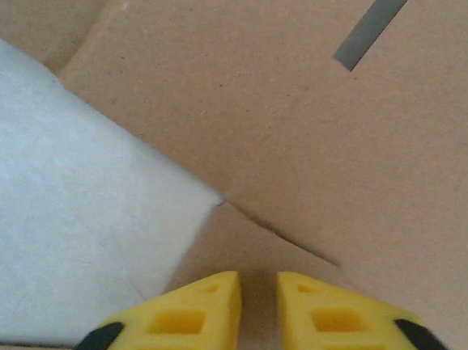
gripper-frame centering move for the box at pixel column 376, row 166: Right: 4.1 centimetres and up: 2.6 centimetres
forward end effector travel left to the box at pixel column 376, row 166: 2.9 centimetres
